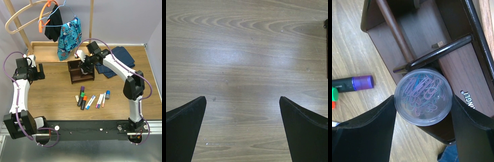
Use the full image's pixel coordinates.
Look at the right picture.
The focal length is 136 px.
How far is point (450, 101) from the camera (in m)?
0.14
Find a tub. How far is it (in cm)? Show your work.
Pixel: (421, 89)
Edges: (397, 110), (449, 85)
Size in the image = sqrt((449 - 397)^2 + (110 - 85)^2) = 58 px
Physical size ≈ 5.9 cm
Distance from the camera = focal length * physical size / size in the image = 136 * 5.9 / 58 = 13.8 cm
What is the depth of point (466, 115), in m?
0.09
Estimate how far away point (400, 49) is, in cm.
13.5
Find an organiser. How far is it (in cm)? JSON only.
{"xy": [432, 34], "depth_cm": 17.3}
